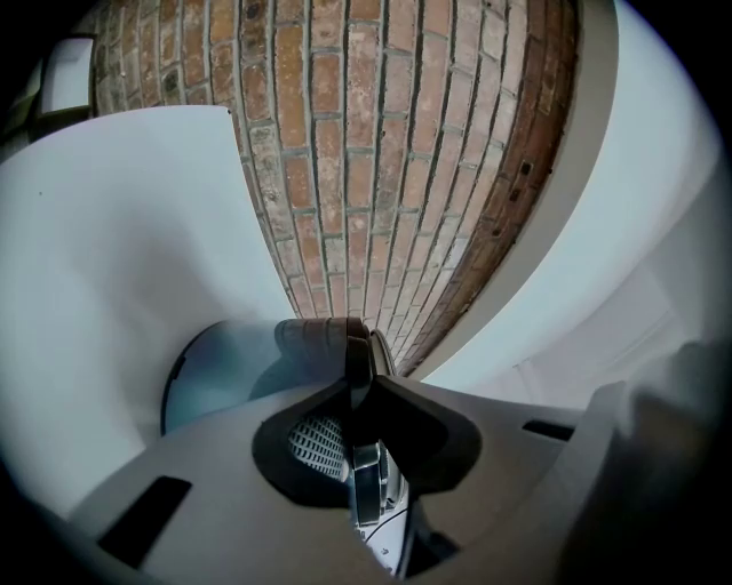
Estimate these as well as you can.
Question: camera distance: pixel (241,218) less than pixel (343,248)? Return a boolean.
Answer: true

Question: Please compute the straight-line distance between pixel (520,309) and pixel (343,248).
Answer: 62.0 centimetres

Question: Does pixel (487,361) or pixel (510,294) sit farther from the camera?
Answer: pixel (487,361)

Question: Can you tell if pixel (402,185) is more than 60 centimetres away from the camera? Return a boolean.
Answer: false

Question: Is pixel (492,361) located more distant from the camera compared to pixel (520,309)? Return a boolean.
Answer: true

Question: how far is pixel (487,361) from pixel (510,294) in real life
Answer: 82.2 centimetres

